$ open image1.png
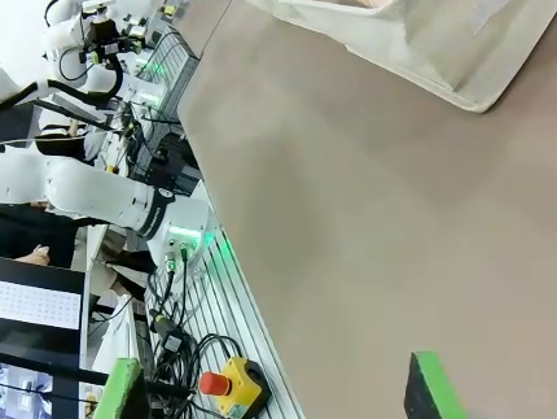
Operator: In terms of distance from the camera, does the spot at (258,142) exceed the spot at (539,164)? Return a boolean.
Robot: True
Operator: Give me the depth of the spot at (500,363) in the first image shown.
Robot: Approx. 28.6 cm.
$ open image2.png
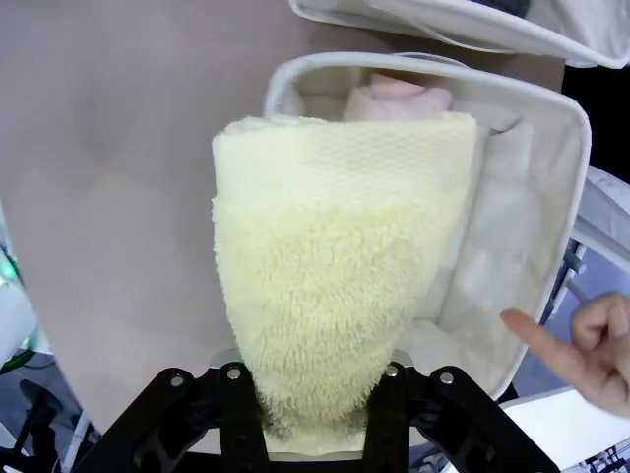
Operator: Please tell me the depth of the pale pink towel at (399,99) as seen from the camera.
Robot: Approx. 21.1 cm.
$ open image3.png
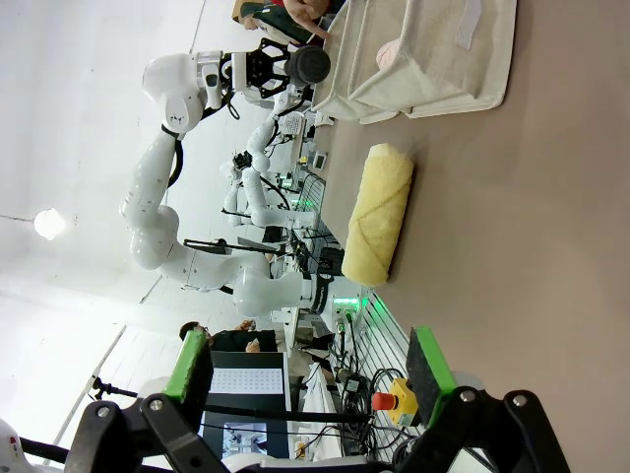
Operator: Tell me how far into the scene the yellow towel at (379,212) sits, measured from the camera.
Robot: Approx. 54.5 cm.
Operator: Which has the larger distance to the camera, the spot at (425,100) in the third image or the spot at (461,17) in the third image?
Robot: The spot at (425,100) in the third image.
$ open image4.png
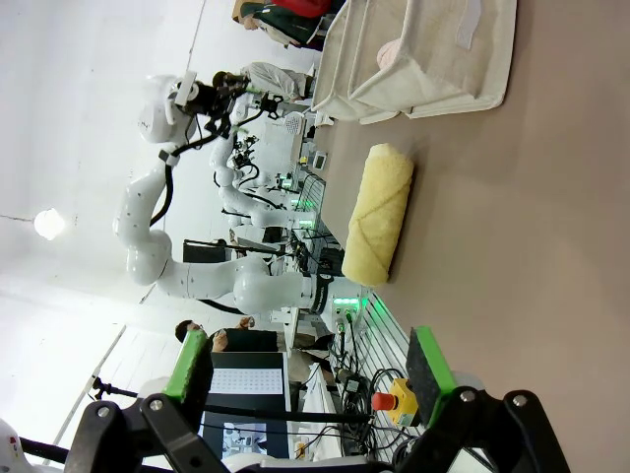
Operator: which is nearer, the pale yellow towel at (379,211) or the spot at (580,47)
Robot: The spot at (580,47).
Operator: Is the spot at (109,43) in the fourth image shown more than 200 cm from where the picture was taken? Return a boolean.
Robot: True
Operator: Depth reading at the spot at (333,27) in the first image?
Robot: Approx. 45.8 cm.
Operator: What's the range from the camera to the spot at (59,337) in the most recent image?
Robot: Approx. 301.2 cm.
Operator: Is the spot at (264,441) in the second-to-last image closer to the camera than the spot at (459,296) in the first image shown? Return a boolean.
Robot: False
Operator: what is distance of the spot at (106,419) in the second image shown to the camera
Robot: Approx. 46.1 cm.
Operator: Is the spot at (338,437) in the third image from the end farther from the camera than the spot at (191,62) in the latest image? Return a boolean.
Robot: False
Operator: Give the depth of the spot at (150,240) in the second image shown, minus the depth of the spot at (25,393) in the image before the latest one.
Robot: -188.4 cm.
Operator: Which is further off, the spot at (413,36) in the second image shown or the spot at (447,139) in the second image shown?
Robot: The spot at (413,36) in the second image shown.
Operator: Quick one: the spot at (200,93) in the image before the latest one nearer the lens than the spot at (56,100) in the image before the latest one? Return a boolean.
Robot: True
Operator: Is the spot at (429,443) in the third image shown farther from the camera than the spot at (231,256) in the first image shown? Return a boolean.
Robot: False
